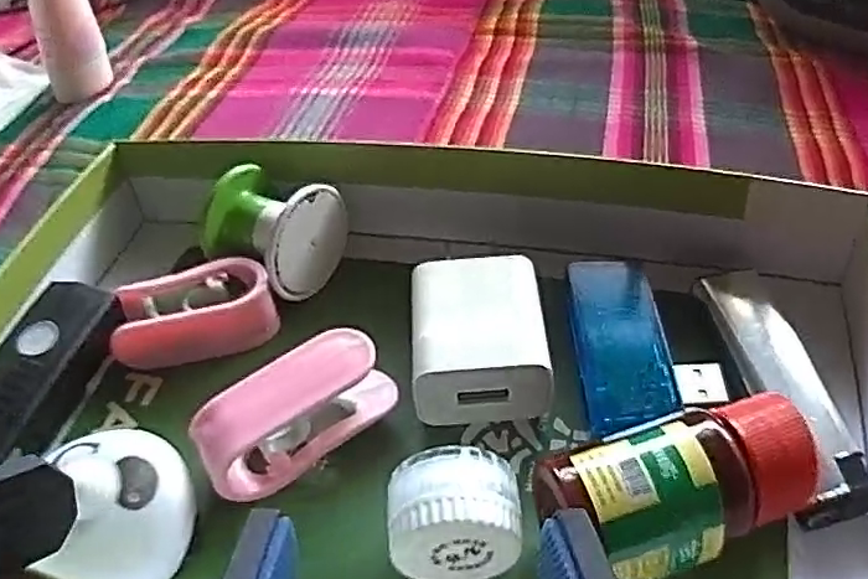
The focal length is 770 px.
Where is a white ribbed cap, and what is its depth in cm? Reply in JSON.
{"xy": [453, 501], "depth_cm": 14.3}
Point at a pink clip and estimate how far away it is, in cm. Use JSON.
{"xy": [261, 434], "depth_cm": 16.4}
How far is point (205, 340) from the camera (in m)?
0.20
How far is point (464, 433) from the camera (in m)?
0.19
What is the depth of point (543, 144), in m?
0.27
